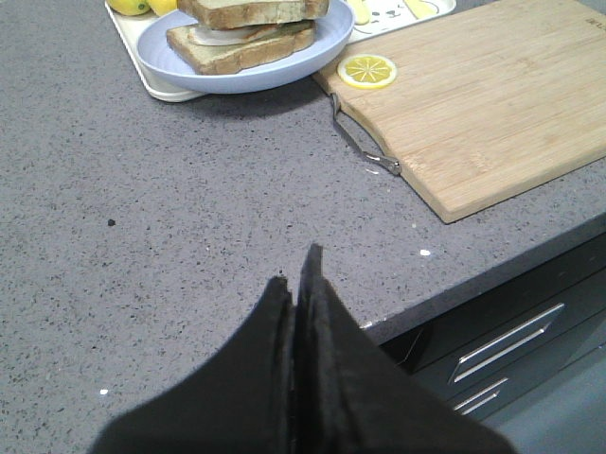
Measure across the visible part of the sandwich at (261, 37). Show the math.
Physical size ~ 15.4 cm
Opposite edges: (167, 37), (313, 37)
Size in pixels = 313 - 167 = 146 px
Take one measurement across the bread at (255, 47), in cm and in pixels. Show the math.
Physical size ~ 13.8 cm
Opposite edges: (175, 51), (309, 45)
Size in pixels = sqrt((309 - 175)**2 + (51 - 45)**2) = 134 px
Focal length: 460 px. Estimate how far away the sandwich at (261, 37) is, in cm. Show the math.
Depth = focal length * physical size / size in pixels = 460 * 15.4 / 146 = 48.5 cm
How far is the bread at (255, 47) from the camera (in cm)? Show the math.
Depth = focal length * physical size / size in pixels = 460 * 13.8 / 134 = 47.4 cm
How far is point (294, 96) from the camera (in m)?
0.466
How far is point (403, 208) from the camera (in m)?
0.362
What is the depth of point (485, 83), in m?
0.440
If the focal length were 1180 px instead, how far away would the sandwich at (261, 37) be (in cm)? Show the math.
Depth = focal length * physical size / size in pixels = 1180 * 15.4 / 146 = 124.5 cm
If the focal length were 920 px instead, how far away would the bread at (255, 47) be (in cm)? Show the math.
Depth = focal length * physical size / size in pixels = 920 * 13.8 / 134 = 94.7 cm
